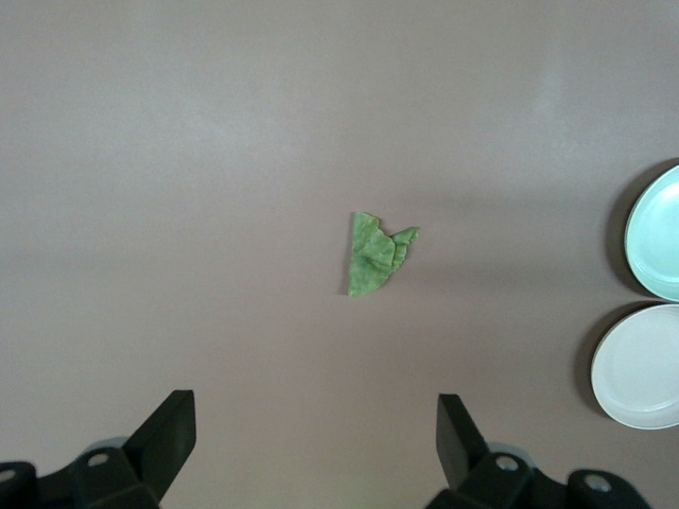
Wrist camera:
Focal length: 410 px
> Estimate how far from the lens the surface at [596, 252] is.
Around 57.4 cm.
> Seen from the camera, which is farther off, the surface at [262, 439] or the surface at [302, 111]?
The surface at [262, 439].
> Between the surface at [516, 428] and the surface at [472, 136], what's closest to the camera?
The surface at [472, 136].
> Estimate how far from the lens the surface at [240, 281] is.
Around 58.2 cm.
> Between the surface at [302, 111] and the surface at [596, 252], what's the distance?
Around 45.0 cm.
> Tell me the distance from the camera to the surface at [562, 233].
Around 56.8 cm.
